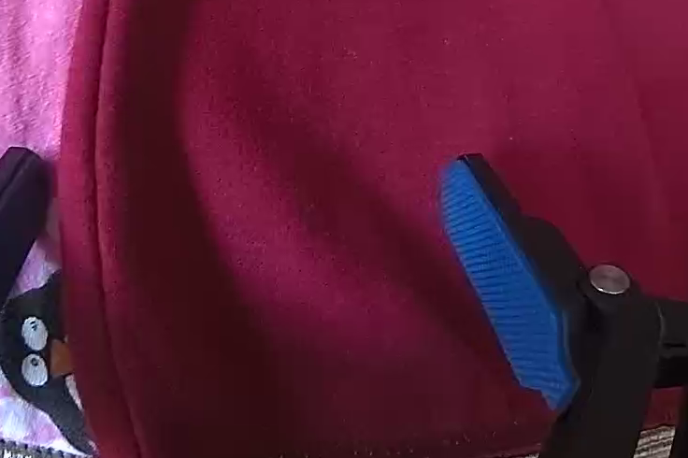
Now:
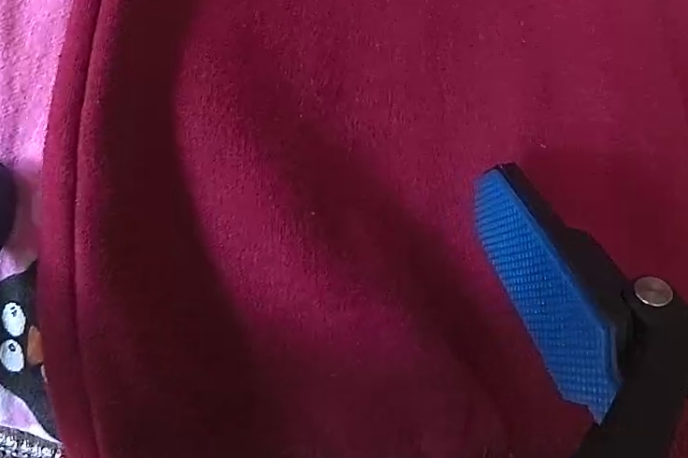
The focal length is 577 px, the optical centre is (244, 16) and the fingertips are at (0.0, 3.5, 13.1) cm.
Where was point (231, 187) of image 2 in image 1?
[235, 187]
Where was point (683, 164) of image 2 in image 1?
[641, 156]
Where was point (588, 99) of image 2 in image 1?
[547, 97]
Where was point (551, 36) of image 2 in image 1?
[508, 42]
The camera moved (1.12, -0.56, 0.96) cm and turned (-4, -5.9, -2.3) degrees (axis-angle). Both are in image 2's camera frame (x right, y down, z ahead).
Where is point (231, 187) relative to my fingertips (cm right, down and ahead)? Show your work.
In image 1: (235, 187)
Lens distortion: small
Corrected for the turn = (235, 187) rotated by (4, 5.9, 2.3) degrees = (288, 145)
Disparity in x = 288 − 231 = 57 px
Pixels from centre = 288 − 244 = 44 px
Depth = (focal length × move right − pixels from centre × move ahead) / disparity = (577 × 1.12 − 44 × 0.96) / 57 = (646.24 − 42.24) / 57 = 604 / 57 = 10.6 cm
Right of the camera ≈ -0.3 cm
Down from the camera ≈ 3.3 cm
Offset = (right, down, depth) − fingertips = (-0.3, 3.3, 10.6) − (0.0, 3.5, 13.1) = (-0.3, -0.2, -2.5) cm
Between the fingers? yes
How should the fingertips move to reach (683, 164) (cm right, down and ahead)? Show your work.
In image 1: (641, 156)
Lens distortion: too large to triangulate
Depth by eye ≈ 13.6 cm
Right of the camera ≈ 13.6 cm
Down from the camera ≈ 4.6 cm
Offset = (right, down, depth) − fingertips = (13.6, 4.6, 13.6) − (0.0, 3.5, 13.1) = (13.6, 1.1, 0.5) cm
Between the fingers? no
